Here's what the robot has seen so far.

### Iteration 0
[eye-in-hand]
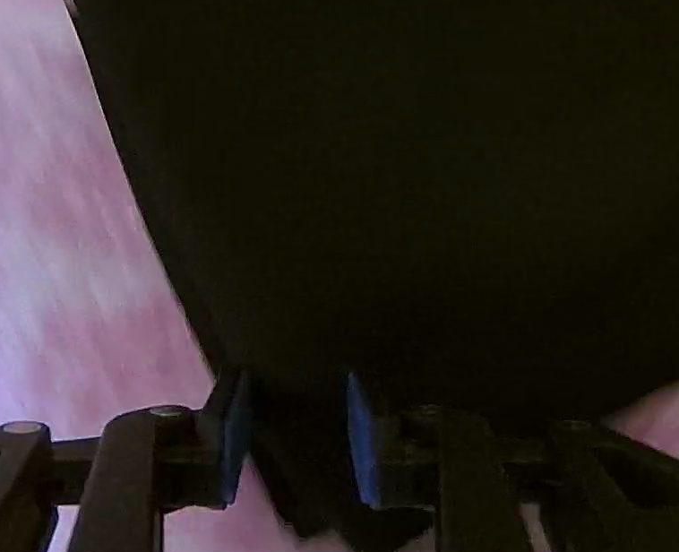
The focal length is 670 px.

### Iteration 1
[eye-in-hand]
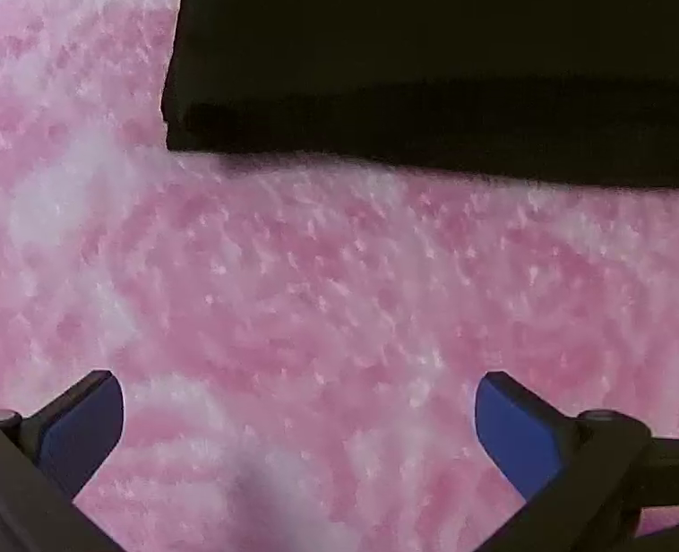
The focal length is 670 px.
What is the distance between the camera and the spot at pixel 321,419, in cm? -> ~22.4 centimetres.
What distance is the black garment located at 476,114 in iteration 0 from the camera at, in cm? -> ~20.3 centimetres.
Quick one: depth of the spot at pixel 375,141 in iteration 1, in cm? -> ~26.3 centimetres.
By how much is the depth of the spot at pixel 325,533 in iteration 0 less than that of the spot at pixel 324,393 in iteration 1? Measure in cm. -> 4.6 centimetres.
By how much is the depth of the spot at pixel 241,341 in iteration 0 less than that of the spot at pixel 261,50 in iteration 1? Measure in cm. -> 6.5 centimetres.
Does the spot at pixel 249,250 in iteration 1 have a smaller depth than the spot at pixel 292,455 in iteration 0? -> Nope.
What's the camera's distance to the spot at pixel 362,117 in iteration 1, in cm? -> ~25.3 centimetres.
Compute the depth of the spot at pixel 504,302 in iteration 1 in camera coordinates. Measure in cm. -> ~24.6 centimetres.
